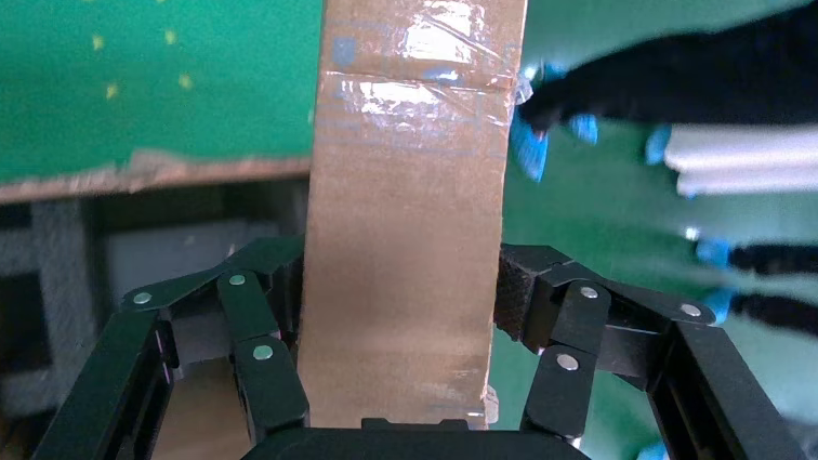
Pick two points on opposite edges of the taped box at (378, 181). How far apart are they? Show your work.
Actual span ≈ 5.0 cm
Edge pixels: (311, 176), (503, 191)
Span in the image = √((503 - 311)² + (191 - 176)²) = 193 px
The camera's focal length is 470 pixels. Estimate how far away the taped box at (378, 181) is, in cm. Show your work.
Depth = focal length · actual span / span in the image = 470 · 5.0 / 193 = 12.2 cm
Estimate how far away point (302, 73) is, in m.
0.60
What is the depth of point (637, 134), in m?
1.65
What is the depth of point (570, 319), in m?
0.10
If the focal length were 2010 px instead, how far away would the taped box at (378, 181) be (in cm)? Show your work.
Depth = focal length · actual span / span in the image = 2010 · 5.0 / 193 = 52.1 cm
